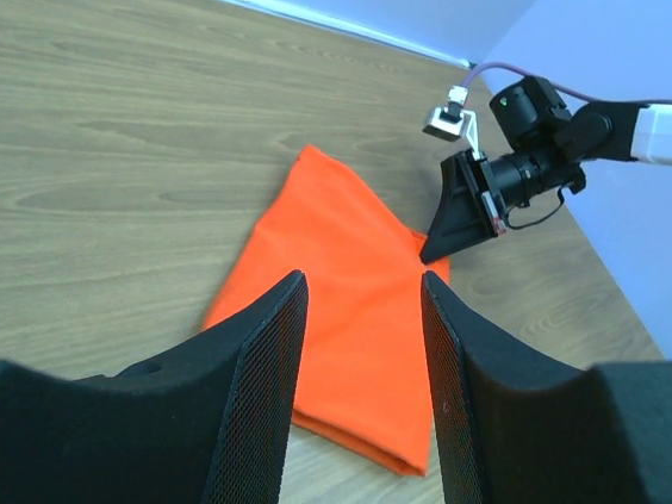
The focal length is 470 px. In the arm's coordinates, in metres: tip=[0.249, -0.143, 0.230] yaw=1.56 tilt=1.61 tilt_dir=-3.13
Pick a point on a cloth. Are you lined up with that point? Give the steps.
Cloth: at (362, 393)
Where the gripper would land if lowered straight down: (177, 450)
Error right in the image ≈ 0.127 m
Error up in the image ≈ 0.059 m
Image right, in the arm's axes = (cos(yaw), sin(yaw)) = (cos(1.56), sin(1.56)) = (0.011, 1.000)
Image up, in the arm's axes = (-sin(yaw), cos(yaw)) = (-1.000, 0.011)
Move = error right × image right + error up × image up = 0.127 × (0.011, 1.000) + 0.059 × (-1.000, 0.011) = (-0.058, 0.128) m
Target = tip + move = (0.249, -0.143) + (-0.058, 0.128) = (0.191, -0.015) m
Length of the move = √((-0.058)² + 0.128²) = 0.141 m
Lined up (within 0.02 m)? 0.141 ≥ 0.02, so no
